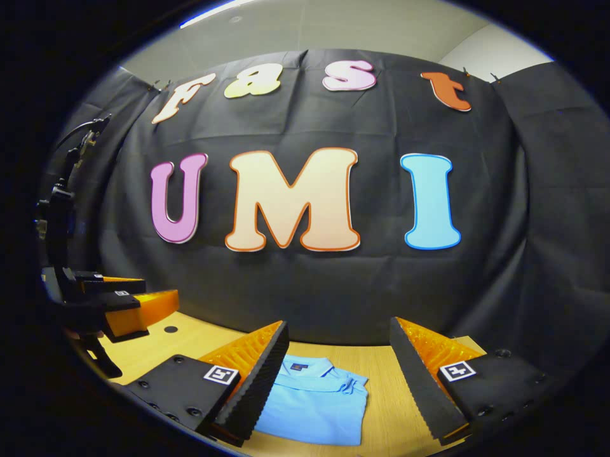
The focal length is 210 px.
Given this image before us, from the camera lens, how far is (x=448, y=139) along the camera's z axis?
1.544 ft

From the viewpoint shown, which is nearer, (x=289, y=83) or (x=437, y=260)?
(x=437, y=260)

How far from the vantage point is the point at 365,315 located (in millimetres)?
491

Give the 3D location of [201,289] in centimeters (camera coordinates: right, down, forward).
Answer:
(-33.5, 21.1, 55.6)

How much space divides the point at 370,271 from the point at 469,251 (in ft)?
1.033

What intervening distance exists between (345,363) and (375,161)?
0.625 metres

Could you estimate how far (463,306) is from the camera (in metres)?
0.448

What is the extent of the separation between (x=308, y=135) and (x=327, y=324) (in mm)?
610

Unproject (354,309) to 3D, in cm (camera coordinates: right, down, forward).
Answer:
(12.7, 24.8, 49.5)

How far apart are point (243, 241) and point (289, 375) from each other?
0.404m

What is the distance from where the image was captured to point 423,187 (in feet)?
1.538

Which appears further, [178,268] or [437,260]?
[178,268]

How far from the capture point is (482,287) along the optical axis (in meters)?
0.438

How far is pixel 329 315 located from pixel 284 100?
742mm

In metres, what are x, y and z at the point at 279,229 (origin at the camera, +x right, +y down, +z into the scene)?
(-0.066, 0.003, 0.512)

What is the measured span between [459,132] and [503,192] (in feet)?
0.930

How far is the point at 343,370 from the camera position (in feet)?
1.239

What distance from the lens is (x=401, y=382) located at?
0.297 m

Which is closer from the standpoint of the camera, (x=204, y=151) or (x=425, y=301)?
(x=425, y=301)

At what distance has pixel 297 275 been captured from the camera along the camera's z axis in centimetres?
51.5

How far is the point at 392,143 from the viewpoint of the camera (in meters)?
0.498
